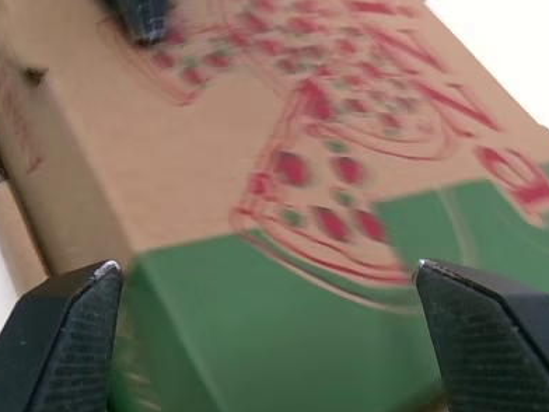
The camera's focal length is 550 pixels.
> How big is the depth gap between the spot at pixel (331, 35) and the spot at pixel (21, 63) in cm? Answer in JSON.
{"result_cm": 7.2}
> distance camera the spot at pixel (205, 400)
Answer in cm. Answer in JSON.
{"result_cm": 9.0}
> What's the depth to the spot at pixel (143, 56) in cm? Answer in JSON.
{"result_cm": 13.8}
